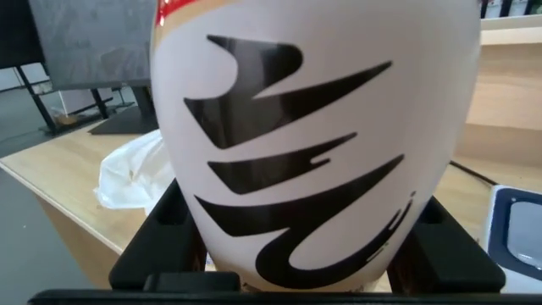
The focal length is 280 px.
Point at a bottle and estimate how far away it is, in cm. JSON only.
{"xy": [313, 144], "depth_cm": 5.3}
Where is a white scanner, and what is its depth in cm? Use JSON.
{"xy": [518, 232], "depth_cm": 21.7}
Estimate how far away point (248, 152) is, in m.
0.055
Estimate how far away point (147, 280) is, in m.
0.063
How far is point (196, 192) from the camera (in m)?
0.067
